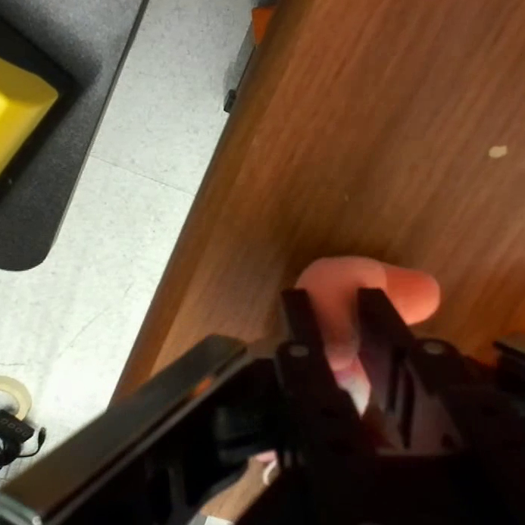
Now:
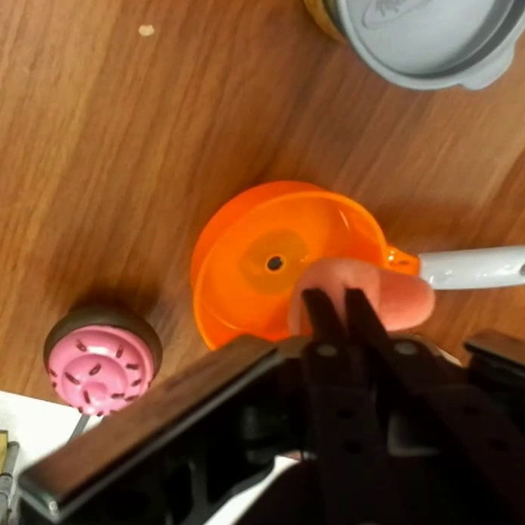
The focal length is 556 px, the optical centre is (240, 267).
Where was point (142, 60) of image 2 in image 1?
[485, 185]
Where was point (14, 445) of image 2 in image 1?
hidden
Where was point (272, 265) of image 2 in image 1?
out of view
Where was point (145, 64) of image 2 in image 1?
[487, 190]
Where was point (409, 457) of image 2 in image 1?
on the gripper
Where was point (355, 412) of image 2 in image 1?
on the gripper
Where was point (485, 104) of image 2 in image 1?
out of view
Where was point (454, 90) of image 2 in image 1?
out of view
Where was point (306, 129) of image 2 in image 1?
out of view
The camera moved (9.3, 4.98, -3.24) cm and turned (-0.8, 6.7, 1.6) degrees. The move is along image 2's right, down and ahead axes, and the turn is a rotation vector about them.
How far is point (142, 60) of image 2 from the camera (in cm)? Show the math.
In image 1: (485, 185)
Lens distortion: small
With the camera's turn undone = (485, 185) rotated by (0.8, -6.7, -1.6) degrees = (409, 175)
Parallax in x = 409 - 142 = 267 px
Pixels from centre = 409 - 240 = 169 px
Depth = (focal length * move right - pixels from centre * move ahead) / parallax = (556 * 9.3 - 169 * (-3.24)) / 267 = (5170.8 - (-547.56)) / 267 = 5718.36 / 267 = 21.4 cm
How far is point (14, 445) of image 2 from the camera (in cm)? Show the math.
In image 1: hidden, so can't triangulate
Depth by eye: about 123.0 cm
